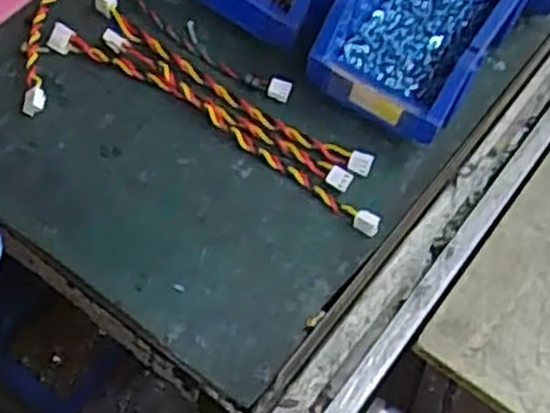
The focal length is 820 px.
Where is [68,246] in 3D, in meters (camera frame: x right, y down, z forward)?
(-0.127, 0.025, 0.504)

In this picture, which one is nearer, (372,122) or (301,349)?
(301,349)

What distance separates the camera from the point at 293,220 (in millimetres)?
542

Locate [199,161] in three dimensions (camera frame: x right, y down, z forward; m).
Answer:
(-0.051, -0.030, 0.555)

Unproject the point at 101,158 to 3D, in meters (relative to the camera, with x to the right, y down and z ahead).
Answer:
(-0.114, -0.031, 0.541)

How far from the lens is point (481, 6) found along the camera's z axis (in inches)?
25.67

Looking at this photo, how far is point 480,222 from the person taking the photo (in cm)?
58.6

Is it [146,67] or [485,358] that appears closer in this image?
[485,358]

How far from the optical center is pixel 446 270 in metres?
0.56

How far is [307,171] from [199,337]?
0.14 m

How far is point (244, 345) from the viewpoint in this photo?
48.5 cm

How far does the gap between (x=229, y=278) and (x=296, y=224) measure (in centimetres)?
6.4

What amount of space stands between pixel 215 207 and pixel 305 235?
0.06 metres

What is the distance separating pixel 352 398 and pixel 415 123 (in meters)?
0.19

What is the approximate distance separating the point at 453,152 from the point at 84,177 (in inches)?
10.27

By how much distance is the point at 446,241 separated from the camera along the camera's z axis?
0.57 metres

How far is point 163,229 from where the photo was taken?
522mm

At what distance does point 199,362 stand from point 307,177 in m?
0.15

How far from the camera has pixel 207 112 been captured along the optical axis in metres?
0.57

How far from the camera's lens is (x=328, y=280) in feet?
1.71

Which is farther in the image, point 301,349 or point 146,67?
point 146,67
